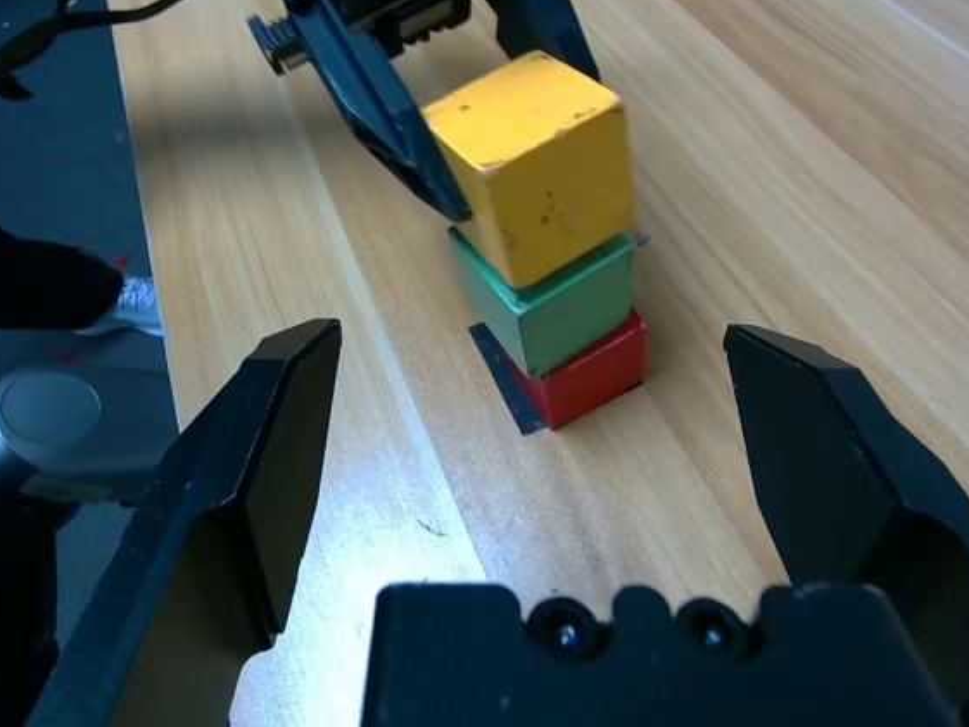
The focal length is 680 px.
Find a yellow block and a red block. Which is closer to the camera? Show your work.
Yellow block: pixel (532, 135), depth: about 16.2 cm
Red block: pixel (607, 368), depth: about 23.2 cm
Depths: 16.2 < 23.2
Answer: yellow block
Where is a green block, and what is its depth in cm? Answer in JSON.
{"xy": [544, 322], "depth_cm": 19.7}
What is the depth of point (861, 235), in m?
0.274
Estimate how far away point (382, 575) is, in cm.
23.0
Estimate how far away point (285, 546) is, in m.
0.096
